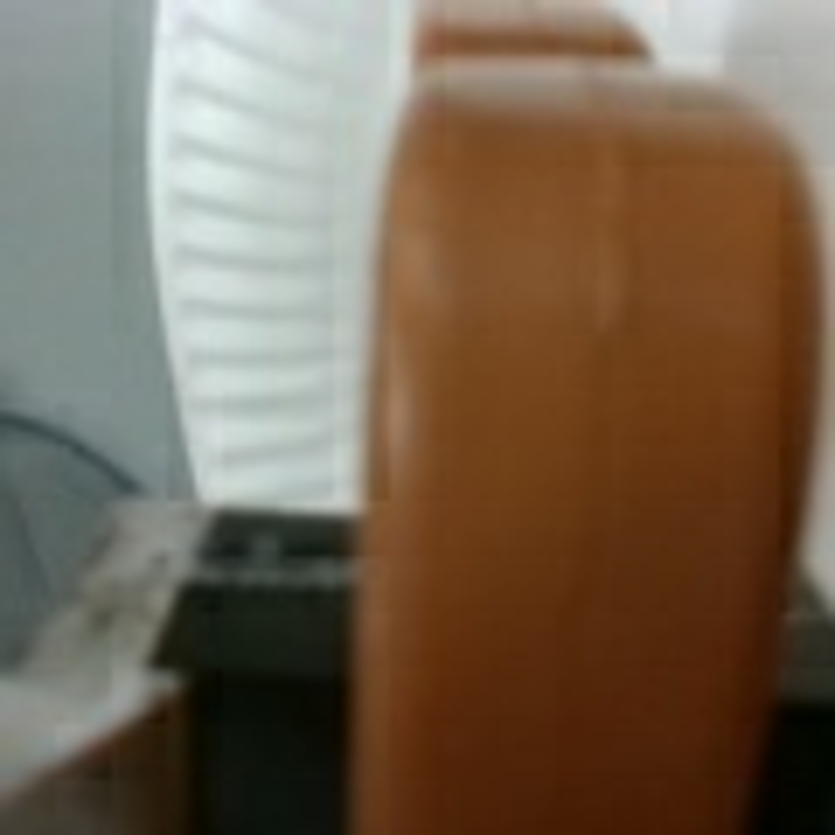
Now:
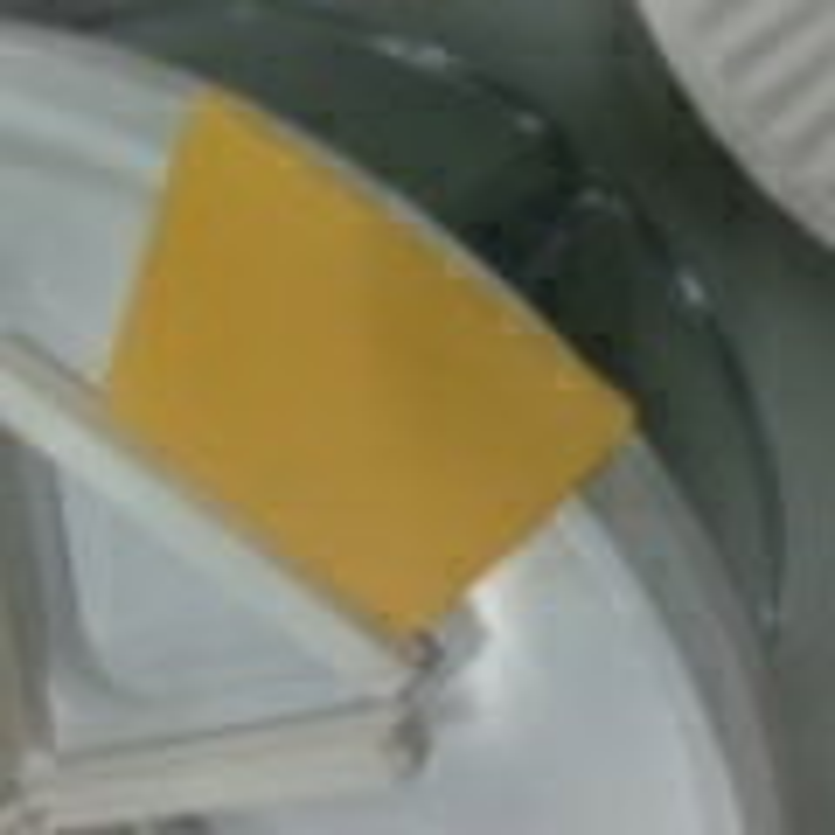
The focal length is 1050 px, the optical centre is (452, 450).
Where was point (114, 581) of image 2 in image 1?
out of view
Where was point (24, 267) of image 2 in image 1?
out of view
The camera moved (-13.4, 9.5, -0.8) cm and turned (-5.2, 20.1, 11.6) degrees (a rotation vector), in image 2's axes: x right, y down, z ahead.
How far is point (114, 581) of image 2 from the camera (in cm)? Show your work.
Match in image 1: out of view, so can't triangulate
Depth ≈ 18.9 cm
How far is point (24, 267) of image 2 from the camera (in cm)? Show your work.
Match in image 1: out of view, so can't triangulate
Depth ≈ 16.2 cm
